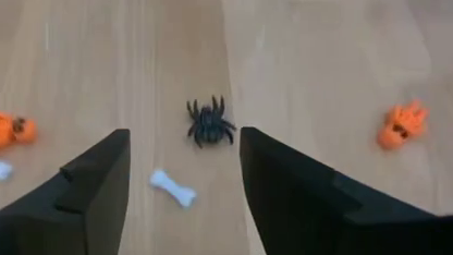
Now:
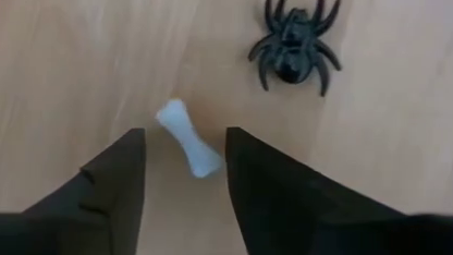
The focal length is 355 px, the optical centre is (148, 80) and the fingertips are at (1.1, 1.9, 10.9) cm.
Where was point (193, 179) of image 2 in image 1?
[182, 209]
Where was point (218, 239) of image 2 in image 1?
[209, 248]
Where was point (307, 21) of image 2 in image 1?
[212, 111]
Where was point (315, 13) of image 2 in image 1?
[213, 106]
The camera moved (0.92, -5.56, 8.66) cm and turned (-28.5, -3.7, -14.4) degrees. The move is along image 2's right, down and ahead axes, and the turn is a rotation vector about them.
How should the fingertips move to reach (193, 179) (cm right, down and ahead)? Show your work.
Match in image 1: (182, 209)
Lens distortion: small
Without the rotation = (182, 209) rotated by (28.5, 3.7, 14.4) degrees = (193, 36)
Parallax in y = 36 - 179 = -143 px
Pixels from centre = 36 - 80 = -44 px
Depth = (focal length * move down - pixels from centre * move ahead) / parallax = (355 * (-5.56) - (-44) * 8.66) / (-143) = (-1973.8 - (-381.04)) / (-143) = -1592.76 / (-143) = 11.1 cm
Right of the camera = (x - centre x) * depth / focal length = (193 - 148) * 11.1 / 355 = 1.4 cm
Down from the camera = (y - centre y) * depth / focal length = (179 - 80) * 11.1 / 355 = 3.1 cm
From the fingertips = (right, down, depth) - fingertips = (1.4, 3.1, 11.1) - (1.1, 1.9, 10.9) = (0.3, 1.2, 0.2) cm
Between the fingers? maybe
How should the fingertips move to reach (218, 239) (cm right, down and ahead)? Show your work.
Match in image 1: (209, 248)
Lens distortion: small
Without the rotation = (209, 248) rotated by (28.5, 3.7, 14.4) degrees = (207, 74)
Parallax in y = 74 - 239 = -165 px
Pixels from centre = 74 - 80 = -6 px
Depth = (focal length * move down - pixels from centre * move ahead) / parallax = (355 * (-5.56) - (-6) * 8.66) / (-165) = (-1973.8 - (-51.96)) / (-165) = -1921.84 / (-165) = 11.6 cm
Right of the camera = (x - centre x) * depth / focal length = (218 - 148) * 11.6 / 355 = 2.3 cm
Down from the camera = (y - centre y) * depth / focal length = (239 - 80) * 11.6 / 355 = 5.2 cm
From the fingertips = (right, down, depth) - fingertips = (2.3, 5.2, 11.6) - (1.1, 1.9, 10.9) = (1.2, 3.3, 0.7) cm
Between the fingers? no
